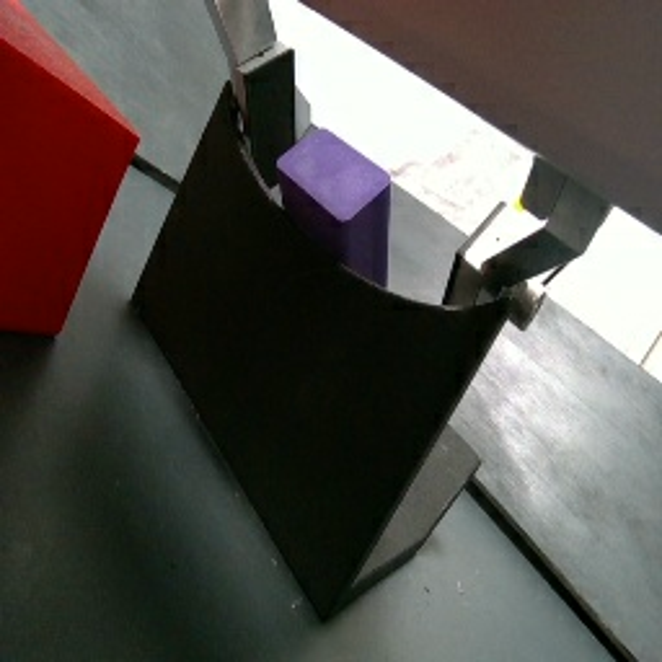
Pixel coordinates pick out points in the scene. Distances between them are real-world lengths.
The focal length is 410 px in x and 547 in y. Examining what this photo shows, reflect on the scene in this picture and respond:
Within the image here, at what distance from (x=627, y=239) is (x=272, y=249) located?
51.0 cm

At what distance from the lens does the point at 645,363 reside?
1.346 feet

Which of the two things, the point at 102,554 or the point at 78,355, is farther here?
the point at 78,355

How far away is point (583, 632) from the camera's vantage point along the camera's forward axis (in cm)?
24.0

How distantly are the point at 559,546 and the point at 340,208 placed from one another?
260 millimetres

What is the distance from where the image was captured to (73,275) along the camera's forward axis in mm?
109

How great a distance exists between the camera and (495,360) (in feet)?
1.182

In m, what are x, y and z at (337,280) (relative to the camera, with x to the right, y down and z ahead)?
(0.004, -0.011, 0.114)

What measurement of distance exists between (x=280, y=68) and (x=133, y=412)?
137 mm

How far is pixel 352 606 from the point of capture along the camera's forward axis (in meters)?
0.114

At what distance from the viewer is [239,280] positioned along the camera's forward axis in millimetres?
134

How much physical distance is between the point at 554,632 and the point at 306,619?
0.177 metres

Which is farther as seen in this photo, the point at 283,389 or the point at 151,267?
the point at 151,267

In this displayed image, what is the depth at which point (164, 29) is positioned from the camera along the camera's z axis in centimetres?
38.2

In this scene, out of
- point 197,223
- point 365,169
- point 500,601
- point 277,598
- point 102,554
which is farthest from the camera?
point 500,601

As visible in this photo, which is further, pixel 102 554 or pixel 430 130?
pixel 430 130

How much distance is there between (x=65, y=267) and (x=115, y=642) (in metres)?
0.073

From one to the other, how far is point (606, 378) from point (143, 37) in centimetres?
47.3

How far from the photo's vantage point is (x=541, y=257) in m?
0.113

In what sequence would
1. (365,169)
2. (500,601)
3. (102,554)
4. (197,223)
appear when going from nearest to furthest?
(102,554) → (365,169) → (197,223) → (500,601)

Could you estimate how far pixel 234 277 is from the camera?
13.6cm

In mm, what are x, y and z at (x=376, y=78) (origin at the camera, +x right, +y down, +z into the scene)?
(86, -310, 653)

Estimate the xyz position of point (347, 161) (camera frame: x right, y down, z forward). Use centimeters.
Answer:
(0.7, -3.9, 12.1)
